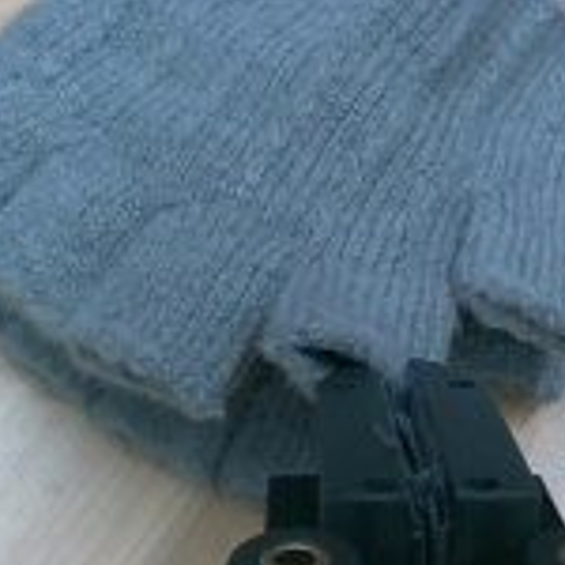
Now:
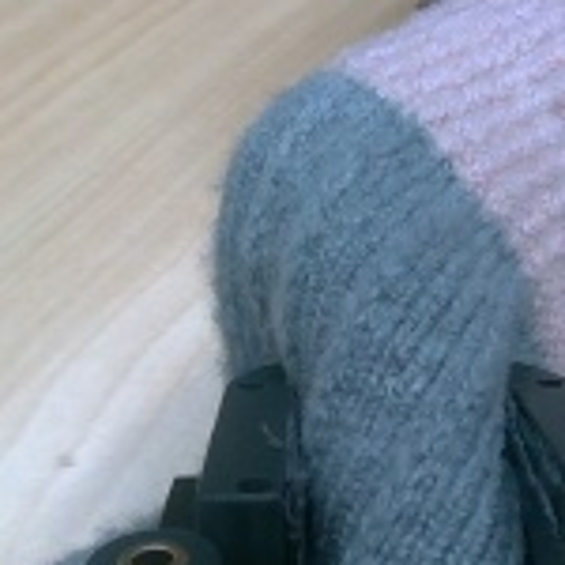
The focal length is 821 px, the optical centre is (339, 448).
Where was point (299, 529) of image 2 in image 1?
on the gripper
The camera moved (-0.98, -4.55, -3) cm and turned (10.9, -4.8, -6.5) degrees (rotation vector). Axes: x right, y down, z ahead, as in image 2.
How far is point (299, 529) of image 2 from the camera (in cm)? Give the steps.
Same point in image 1: it moves with the camera, so can't triangulate
Estimated depth ≈ 8.8 cm
